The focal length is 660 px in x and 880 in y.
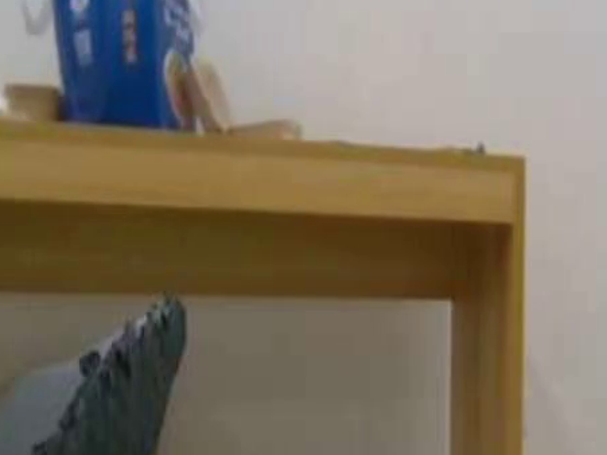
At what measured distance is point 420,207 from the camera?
1295mm

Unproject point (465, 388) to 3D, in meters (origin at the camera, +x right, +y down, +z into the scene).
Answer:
(0.390, 0.290, 1.519)

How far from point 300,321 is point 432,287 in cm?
35.0

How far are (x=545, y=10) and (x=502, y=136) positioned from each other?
29.2 cm

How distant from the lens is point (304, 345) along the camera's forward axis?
170.4 centimetres

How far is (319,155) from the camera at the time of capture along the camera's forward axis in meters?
1.301

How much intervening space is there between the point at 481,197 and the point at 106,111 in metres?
0.728

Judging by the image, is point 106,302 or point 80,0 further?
point 106,302

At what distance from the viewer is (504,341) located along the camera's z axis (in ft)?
4.232

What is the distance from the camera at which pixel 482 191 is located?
129.4 centimetres

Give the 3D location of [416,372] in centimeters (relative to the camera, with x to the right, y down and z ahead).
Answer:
(30.6, 29.2, 171.6)

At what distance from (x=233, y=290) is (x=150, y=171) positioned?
1.257ft

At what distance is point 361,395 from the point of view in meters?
1.704

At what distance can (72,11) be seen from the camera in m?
1.319

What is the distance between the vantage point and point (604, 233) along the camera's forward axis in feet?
5.762

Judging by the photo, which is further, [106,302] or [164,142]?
[106,302]

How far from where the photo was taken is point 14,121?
49.46 inches

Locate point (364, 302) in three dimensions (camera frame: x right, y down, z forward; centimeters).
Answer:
(16.4, 14.9, 172.0)

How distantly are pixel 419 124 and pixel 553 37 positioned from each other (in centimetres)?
42.9

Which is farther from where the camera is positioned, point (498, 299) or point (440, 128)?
point (440, 128)

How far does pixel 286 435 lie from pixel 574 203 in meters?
0.925
